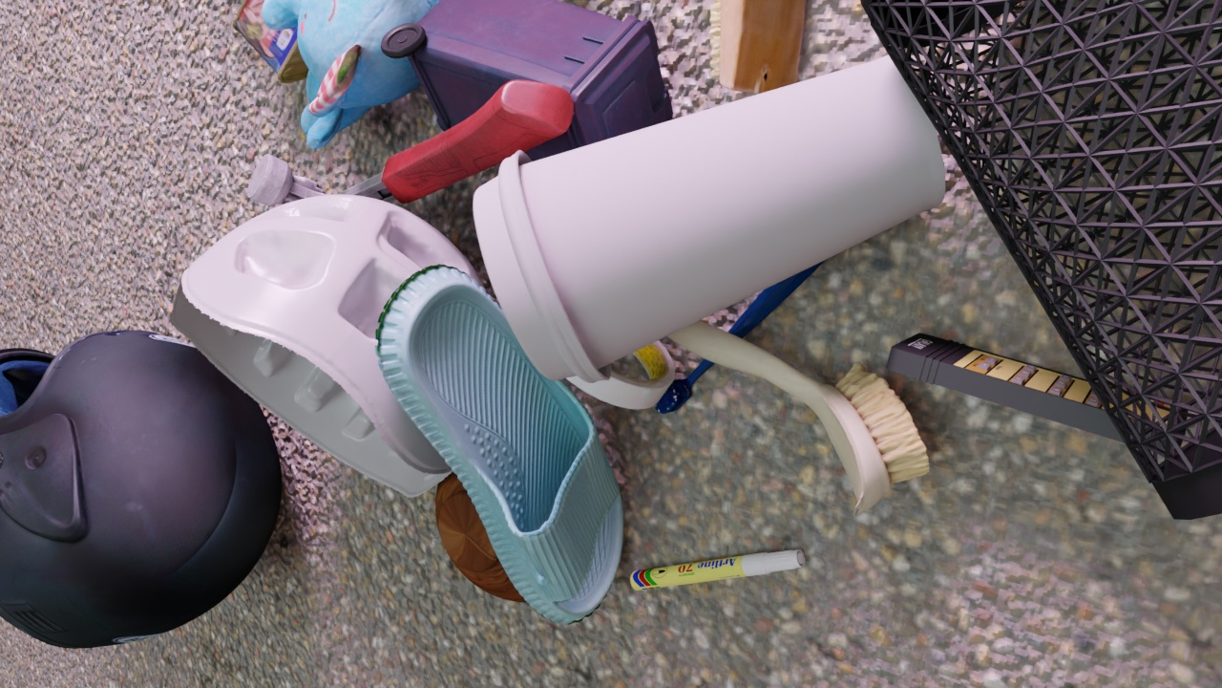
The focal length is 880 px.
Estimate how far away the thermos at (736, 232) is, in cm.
46.5
